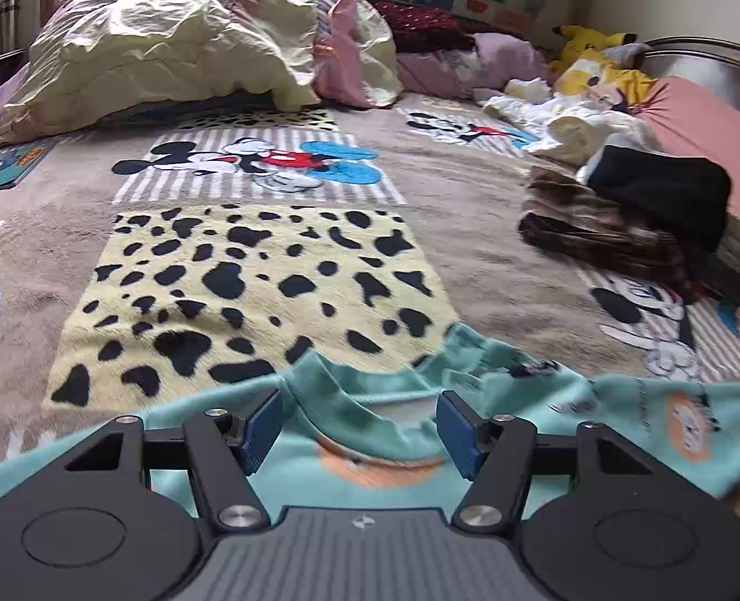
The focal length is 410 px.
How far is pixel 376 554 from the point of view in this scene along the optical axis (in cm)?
5.3

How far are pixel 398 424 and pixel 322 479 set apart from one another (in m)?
0.055

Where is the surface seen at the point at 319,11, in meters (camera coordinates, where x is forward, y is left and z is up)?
(0.842, 0.122, 0.730)

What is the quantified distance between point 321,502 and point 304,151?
0.503m

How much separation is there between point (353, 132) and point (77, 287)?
1.794ft

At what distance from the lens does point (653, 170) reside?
0.456 metres

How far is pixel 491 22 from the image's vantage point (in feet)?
4.227

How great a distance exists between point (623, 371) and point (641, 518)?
29.7 cm

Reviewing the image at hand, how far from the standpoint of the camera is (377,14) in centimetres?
106.9

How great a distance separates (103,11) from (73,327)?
0.842m

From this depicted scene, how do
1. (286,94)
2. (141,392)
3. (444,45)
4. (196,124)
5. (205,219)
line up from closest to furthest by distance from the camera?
1. (141,392)
2. (205,219)
3. (196,124)
4. (286,94)
5. (444,45)

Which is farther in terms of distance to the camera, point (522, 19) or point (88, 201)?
point (522, 19)

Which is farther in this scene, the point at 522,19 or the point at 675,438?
the point at 522,19

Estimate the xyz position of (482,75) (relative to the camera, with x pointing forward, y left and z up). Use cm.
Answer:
(112.3, -36.0, 71.0)

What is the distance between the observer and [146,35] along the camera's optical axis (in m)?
0.573

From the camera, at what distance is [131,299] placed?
10.77 inches

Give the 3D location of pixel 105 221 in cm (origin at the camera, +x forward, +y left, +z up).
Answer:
(35.8, 27.5, 8.3)

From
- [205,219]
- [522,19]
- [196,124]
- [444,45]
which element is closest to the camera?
[205,219]

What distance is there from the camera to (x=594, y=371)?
28.9 cm

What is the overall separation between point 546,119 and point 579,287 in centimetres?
75.5

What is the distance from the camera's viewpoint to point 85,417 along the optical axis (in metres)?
0.191

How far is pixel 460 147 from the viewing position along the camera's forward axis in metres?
0.701

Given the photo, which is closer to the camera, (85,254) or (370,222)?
(85,254)
